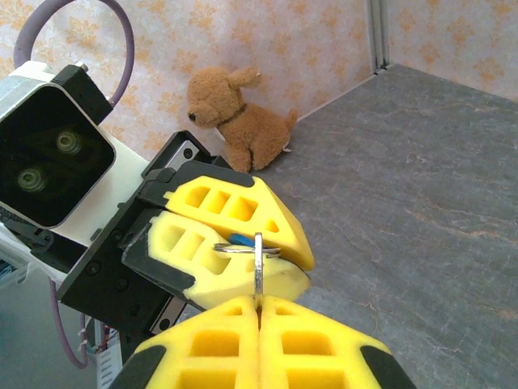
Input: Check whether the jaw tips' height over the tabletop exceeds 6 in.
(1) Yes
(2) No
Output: (1) Yes
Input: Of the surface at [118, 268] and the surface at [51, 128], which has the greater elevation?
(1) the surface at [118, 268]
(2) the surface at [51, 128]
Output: (2) the surface at [51, 128]
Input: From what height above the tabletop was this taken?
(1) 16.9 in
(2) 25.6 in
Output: (1) 16.9 in
